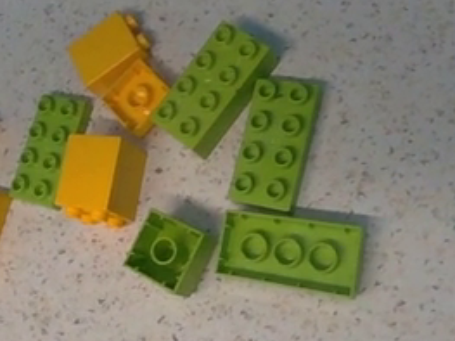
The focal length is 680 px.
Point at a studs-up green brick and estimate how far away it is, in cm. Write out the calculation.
Position in the image: (203, 104)
Endpoints: (177, 139), (253, 36)
Span in pixels = sqrt((253 - 177)^2 + (139 - 36)^2) = 128 px
Actual span ≈ 6.3 cm
Distance from the camera = focal length * actual span / span in pixels = 680 * 6.3 / 128 = 33.5 cm
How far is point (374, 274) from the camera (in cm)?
30.0
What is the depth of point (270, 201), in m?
0.320
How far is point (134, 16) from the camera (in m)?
0.399
